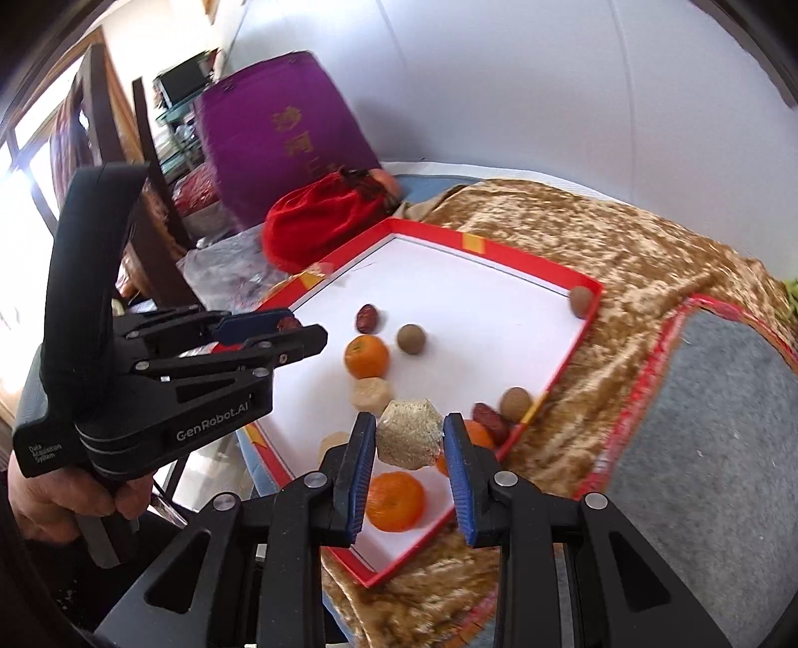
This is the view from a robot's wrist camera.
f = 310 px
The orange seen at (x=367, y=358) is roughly 3.2 centimetres across.
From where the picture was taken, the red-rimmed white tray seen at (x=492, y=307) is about 25.3 centimetres away.
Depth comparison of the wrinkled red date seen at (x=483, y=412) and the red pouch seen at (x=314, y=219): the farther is the red pouch.
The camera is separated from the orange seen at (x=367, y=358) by 21.5 centimetres.
